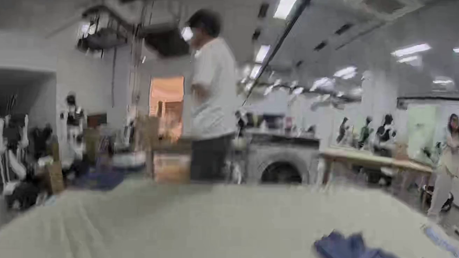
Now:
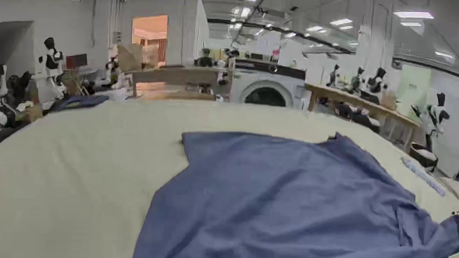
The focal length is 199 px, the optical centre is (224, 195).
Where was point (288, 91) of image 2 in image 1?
[304, 162]
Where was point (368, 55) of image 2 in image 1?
[373, 101]
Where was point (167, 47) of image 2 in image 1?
[183, 111]
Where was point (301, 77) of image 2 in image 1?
[316, 145]
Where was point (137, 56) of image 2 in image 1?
[154, 130]
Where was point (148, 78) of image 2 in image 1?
[166, 151]
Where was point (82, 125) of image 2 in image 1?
[100, 220]
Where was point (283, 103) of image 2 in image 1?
[299, 176]
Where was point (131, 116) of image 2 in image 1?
[150, 210]
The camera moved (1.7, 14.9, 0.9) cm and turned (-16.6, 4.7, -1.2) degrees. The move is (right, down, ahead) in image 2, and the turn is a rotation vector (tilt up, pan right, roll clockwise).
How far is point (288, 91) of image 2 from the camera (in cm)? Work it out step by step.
Same point in image 1: (304, 162)
Lens distortion: too large to triangulate
Estimated depth ≈ 139.0 cm
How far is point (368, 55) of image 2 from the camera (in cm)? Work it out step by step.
Same point in image 1: (373, 101)
Lens distortion: too large to triangulate
Estimated depth ≈ 402.9 cm
